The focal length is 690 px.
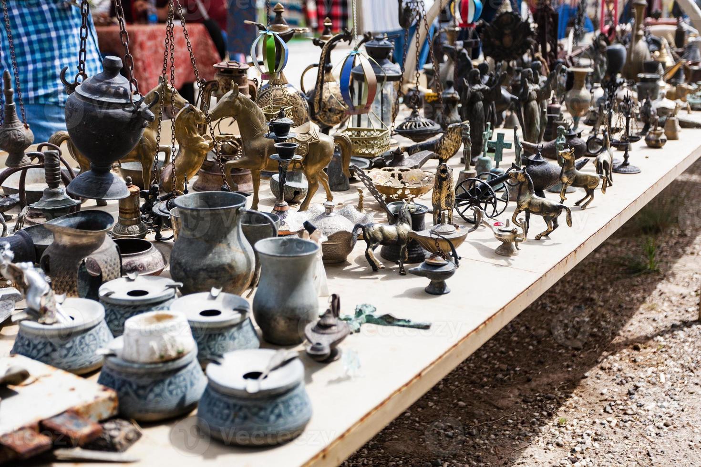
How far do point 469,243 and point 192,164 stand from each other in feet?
3.71

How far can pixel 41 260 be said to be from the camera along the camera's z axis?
193 cm

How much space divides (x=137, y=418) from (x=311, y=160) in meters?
1.62

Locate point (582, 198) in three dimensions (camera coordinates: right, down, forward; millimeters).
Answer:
(1044, -155, 3109)

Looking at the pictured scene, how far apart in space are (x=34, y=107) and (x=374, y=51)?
2.13 meters

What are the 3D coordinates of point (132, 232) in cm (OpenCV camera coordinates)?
(-79, 0, 252)

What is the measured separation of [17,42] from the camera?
166 inches

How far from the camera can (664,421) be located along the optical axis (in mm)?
3146

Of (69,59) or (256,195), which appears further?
(69,59)

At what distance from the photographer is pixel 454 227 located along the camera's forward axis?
2.38 m

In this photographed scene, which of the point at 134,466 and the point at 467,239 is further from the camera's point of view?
the point at 467,239

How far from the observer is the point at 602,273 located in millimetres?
4918

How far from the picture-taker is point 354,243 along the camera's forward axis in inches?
94.6

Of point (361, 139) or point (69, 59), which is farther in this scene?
point (69, 59)

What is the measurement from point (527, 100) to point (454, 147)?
0.81 metres

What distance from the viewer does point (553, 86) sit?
439 centimetres

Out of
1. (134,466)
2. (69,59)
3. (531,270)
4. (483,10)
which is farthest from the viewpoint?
(483,10)

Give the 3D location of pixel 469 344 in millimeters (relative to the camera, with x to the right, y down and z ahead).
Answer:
(326, 306, 1899)

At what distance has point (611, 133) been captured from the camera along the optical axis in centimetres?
417

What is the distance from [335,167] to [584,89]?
75.2 inches

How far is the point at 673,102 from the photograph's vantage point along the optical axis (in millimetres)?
4738

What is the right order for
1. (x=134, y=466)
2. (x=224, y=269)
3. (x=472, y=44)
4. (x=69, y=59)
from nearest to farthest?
1. (x=134, y=466)
2. (x=224, y=269)
3. (x=69, y=59)
4. (x=472, y=44)

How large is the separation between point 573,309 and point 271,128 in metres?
2.64
